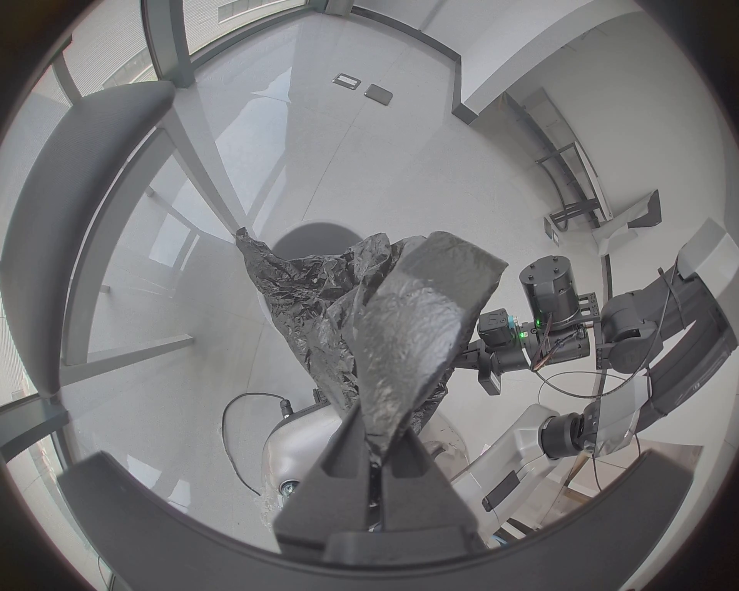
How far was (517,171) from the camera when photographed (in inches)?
41.62

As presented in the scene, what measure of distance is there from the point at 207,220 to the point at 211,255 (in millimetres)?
110

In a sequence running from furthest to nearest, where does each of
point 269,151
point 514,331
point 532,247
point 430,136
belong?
point 532,247
point 430,136
point 269,151
point 514,331

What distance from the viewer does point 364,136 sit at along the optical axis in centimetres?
65.1

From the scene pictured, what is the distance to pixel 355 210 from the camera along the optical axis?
618 mm

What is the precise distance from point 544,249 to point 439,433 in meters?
1.411

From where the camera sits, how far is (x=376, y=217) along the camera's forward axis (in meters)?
0.642

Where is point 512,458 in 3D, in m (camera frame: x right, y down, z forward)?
(0.269, 0.304, 0.256)

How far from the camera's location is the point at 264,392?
486 millimetres

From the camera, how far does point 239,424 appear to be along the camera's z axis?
1.474 ft

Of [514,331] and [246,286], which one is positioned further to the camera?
[246,286]

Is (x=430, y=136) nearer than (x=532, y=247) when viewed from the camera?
Yes

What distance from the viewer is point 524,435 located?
27.7 centimetres

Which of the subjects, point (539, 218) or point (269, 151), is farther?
point (539, 218)

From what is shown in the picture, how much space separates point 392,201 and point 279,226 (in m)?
0.392

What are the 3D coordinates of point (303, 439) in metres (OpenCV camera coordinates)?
(-0.117, 0.255, 0.300)

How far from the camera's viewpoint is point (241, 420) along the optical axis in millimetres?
453

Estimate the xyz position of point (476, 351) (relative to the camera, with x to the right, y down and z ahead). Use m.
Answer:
(0.140, 0.071, 0.238)

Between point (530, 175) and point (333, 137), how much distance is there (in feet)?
5.052

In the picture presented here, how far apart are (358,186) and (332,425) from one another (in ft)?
2.249

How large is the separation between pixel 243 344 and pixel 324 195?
19.94 inches

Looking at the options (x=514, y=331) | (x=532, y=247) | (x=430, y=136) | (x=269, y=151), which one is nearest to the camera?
(x=514, y=331)

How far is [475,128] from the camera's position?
93.5 cm
